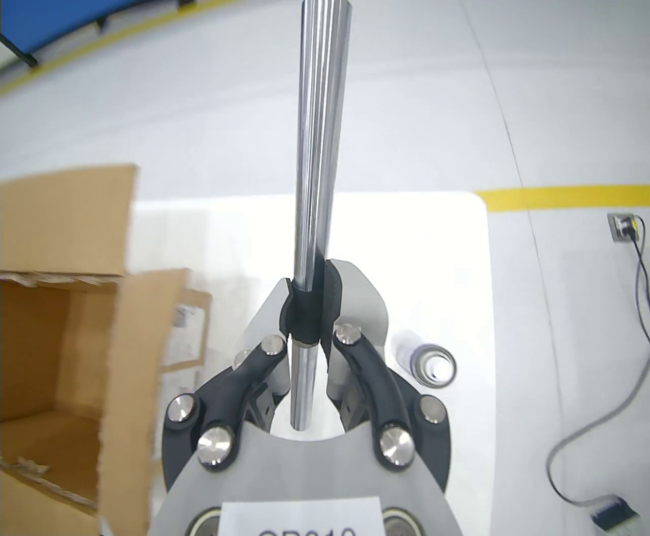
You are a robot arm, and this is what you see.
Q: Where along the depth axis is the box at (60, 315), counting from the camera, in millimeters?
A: 413 mm from the camera.
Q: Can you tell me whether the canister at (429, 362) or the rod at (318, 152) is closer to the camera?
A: The closer one is the rod.
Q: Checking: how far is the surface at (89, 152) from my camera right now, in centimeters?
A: I'd say 128.2 cm.
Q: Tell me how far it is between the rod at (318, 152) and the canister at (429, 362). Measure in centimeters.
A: About 21.7 cm apart.
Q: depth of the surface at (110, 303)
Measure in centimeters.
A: Approximately 41.6 cm.
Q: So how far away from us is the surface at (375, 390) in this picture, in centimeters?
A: About 7.0 cm from the camera.
